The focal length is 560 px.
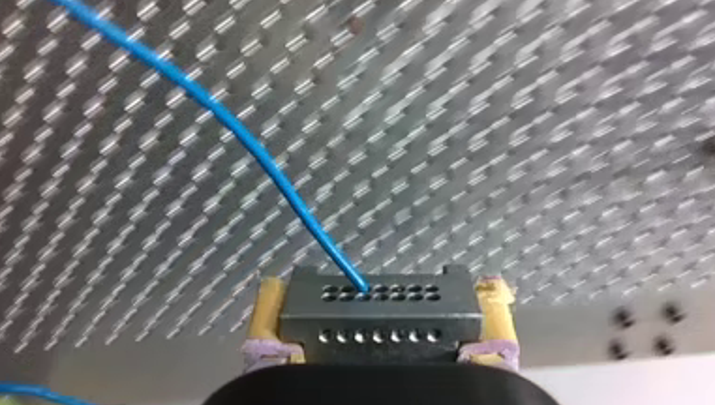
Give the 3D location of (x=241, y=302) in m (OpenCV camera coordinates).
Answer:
(-0.069, 0.060, 0.339)

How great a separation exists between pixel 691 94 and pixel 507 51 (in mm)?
91

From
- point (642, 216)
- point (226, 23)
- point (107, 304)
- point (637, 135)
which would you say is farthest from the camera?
point (107, 304)

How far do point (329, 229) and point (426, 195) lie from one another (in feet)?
0.185

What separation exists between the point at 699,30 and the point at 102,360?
38.0cm

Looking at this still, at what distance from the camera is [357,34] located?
0.811ft

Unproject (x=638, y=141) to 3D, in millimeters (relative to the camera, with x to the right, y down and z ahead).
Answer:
(138, -30, 275)

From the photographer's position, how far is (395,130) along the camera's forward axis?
273mm

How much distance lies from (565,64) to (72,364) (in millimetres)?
344

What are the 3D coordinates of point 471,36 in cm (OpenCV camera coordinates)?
(5.0, -7.2, 24.7)

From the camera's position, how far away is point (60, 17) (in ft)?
0.807

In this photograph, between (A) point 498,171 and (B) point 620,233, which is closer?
(A) point 498,171

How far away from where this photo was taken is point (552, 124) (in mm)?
270

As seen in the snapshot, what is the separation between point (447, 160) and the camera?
282 mm

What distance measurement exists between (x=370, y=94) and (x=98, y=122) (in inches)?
5.09

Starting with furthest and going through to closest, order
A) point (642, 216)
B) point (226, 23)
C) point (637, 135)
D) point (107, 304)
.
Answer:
1. point (107, 304)
2. point (642, 216)
3. point (637, 135)
4. point (226, 23)

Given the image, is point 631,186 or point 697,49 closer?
point 697,49

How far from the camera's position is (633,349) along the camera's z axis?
1.172 feet

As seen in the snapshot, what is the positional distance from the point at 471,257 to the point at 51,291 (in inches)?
9.61

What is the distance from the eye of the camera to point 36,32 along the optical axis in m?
0.250

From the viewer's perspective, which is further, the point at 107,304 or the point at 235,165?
the point at 107,304

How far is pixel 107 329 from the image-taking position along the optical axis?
352mm

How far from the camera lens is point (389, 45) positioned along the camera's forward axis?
25.0 centimetres
